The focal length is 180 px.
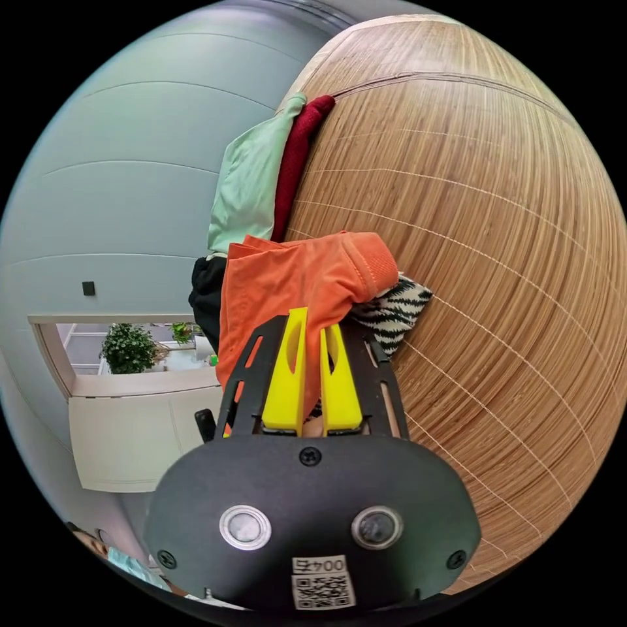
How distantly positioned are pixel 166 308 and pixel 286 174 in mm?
1139

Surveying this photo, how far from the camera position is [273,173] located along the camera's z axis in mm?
235

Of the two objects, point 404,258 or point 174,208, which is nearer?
point 404,258

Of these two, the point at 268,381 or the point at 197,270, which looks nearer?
the point at 268,381

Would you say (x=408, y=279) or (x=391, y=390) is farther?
(x=408, y=279)

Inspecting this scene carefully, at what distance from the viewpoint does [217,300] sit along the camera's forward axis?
35.1 cm

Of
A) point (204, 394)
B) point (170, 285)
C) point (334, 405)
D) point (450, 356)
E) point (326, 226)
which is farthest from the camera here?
point (204, 394)

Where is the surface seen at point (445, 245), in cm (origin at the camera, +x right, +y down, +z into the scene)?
(11.2, -6.2, 12.6)

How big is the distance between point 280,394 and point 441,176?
0.710ft

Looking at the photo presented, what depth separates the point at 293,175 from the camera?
25.8 centimetres

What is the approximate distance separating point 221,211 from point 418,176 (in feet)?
1.294

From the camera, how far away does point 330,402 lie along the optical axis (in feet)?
0.215

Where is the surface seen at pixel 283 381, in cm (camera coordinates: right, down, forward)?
(-1.3, 2.7, 7.3)

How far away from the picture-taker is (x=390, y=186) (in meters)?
0.156

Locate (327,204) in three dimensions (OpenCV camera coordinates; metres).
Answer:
(0.018, -0.158, 0.227)

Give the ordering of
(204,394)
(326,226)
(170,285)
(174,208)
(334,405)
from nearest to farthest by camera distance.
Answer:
(334,405) → (326,226) → (174,208) → (170,285) → (204,394)

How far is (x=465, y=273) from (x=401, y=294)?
5.9cm

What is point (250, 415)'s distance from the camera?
60 mm

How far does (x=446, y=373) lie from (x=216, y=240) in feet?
1.587

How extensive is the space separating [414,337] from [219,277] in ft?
1.176

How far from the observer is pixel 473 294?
0.112 metres

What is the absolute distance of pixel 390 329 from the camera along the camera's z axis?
144 mm

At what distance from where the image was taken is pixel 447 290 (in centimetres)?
12.9
